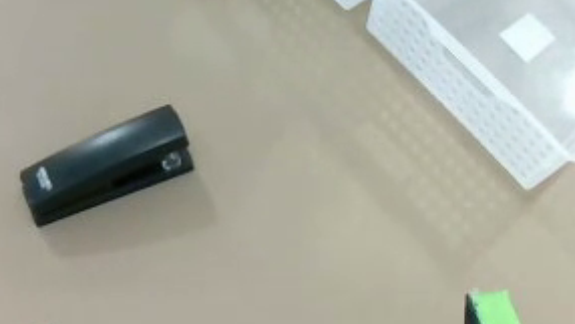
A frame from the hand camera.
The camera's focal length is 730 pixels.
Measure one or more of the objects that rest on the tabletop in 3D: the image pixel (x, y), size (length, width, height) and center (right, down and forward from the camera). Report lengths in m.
- black stapler: [145, 149], [0.114, 0.035, 0.051], [-0.122, 0.008, 0.482] m

